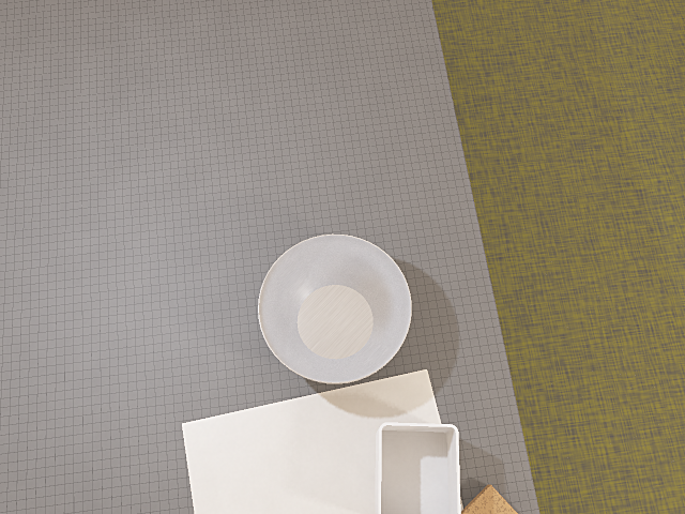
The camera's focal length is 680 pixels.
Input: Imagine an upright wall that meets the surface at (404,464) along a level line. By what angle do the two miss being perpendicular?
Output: approx. 0°
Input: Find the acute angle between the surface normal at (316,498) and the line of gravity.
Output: approx. 0°
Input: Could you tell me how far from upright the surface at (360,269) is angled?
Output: approx. 37°
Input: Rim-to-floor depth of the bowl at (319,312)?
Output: approx. 9.0 cm
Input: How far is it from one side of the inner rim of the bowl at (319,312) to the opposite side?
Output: approx. 21.3 cm
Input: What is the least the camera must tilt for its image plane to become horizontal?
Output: approx. 19°
